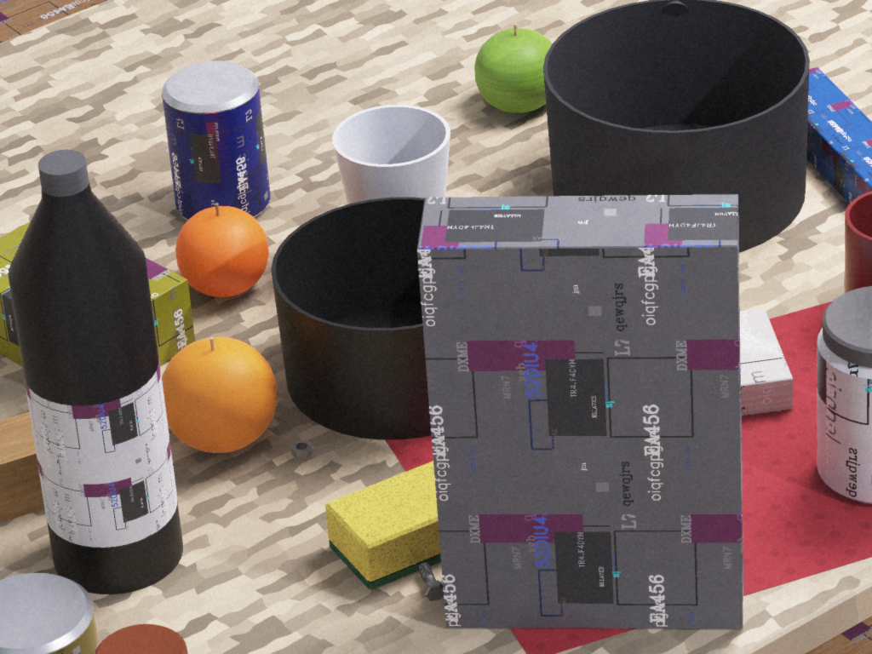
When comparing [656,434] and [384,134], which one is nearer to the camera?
[656,434]

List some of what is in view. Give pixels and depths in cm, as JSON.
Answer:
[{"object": "pot", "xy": [682, 90], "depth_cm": 271.6}, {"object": "bottle", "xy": [94, 388], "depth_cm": 219.9}]

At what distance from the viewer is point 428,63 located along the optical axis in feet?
9.332

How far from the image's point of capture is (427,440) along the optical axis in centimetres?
241.3

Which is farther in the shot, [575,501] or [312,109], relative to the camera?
[312,109]

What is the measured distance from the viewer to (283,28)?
2907 mm

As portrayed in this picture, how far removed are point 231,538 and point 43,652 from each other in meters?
0.188

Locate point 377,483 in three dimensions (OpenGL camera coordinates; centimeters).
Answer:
(-3.9, -10.5, -231.4)

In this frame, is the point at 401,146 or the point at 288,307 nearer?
the point at 288,307

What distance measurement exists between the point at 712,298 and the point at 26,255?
1.428 feet

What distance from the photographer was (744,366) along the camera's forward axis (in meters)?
2.416

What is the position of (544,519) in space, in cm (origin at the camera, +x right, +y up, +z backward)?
(6.9, -12.2, -218.4)

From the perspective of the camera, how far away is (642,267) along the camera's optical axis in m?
2.070

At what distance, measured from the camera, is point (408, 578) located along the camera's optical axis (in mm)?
2288

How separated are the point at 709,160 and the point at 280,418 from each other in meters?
0.372

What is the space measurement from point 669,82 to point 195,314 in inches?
17.06

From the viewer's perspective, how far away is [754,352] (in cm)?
242.9

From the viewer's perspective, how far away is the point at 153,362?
222.6 centimetres
